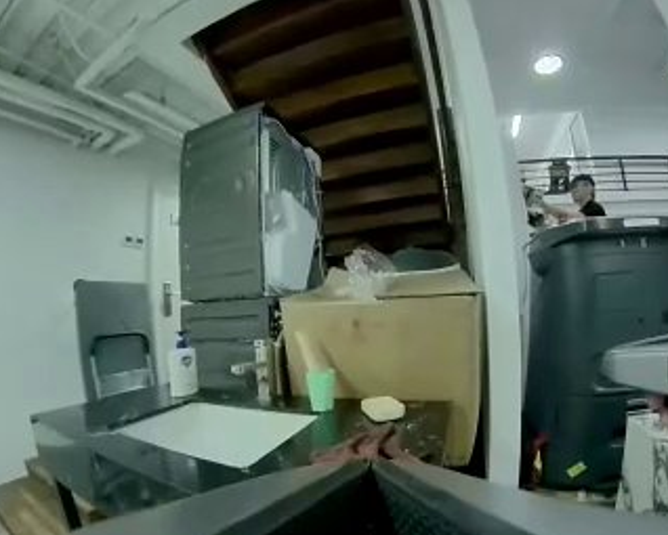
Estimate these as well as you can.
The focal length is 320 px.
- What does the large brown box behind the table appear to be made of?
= Cardboard
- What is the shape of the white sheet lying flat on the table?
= The white sheet is rectangular.
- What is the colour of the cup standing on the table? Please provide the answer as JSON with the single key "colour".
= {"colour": "green"}
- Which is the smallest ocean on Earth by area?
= The Arctic Ocean is the smallest ocean on Earth by area.
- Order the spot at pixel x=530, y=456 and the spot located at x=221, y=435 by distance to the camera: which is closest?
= spot located at x=221, y=435
